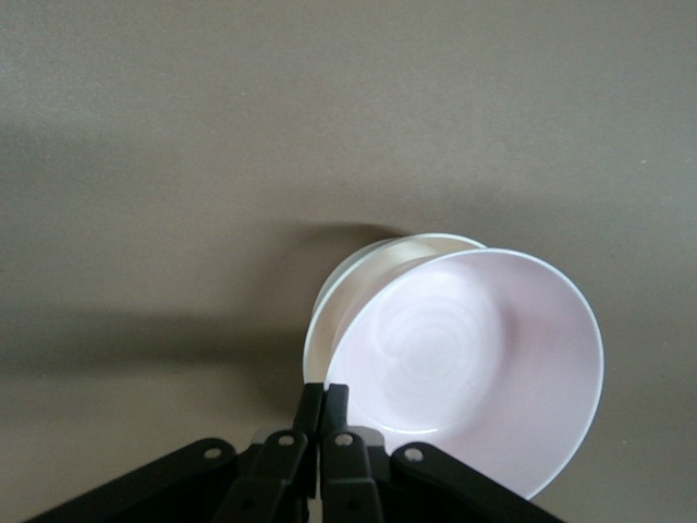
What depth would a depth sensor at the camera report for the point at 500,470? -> 193 mm
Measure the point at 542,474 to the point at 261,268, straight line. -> 161 mm
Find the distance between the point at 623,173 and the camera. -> 258 mm
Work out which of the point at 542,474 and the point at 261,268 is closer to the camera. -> the point at 542,474
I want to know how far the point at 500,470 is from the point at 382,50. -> 206 mm
